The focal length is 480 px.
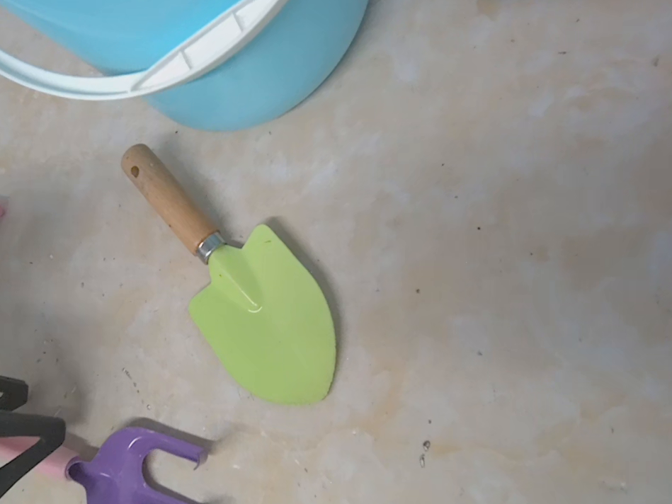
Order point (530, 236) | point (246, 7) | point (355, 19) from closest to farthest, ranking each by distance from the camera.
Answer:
point (246, 7) → point (530, 236) → point (355, 19)

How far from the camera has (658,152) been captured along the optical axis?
232 mm

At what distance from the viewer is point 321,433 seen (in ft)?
0.81

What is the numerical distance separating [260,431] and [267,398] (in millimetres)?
18

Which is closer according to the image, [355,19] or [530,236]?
[530,236]

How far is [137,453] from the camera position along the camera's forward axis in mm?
271

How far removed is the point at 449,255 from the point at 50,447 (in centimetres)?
25.4

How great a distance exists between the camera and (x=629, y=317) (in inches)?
8.72

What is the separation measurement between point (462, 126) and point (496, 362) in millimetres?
110

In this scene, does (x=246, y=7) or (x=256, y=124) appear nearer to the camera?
(x=246, y=7)

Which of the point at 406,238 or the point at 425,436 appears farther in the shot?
the point at 406,238

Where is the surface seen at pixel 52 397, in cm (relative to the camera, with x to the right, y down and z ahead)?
(-20.5, 9.8, 31.1)

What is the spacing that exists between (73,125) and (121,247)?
0.12 metres

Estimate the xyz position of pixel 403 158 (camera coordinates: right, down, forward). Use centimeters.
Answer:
(3.3, -4.6, 26.6)

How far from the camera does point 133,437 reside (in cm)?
27.2

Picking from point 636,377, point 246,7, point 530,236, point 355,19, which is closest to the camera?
point 246,7

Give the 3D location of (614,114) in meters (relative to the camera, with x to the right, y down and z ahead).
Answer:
(0.121, -0.057, 0.240)

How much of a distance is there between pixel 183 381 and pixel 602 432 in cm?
21.0

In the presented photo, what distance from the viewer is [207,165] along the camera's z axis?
1.009 ft

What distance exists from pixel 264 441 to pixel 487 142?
0.608 ft

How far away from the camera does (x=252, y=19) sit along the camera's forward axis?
0.19 meters

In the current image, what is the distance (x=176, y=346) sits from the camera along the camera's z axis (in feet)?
0.94

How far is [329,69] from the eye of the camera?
27.2 centimetres
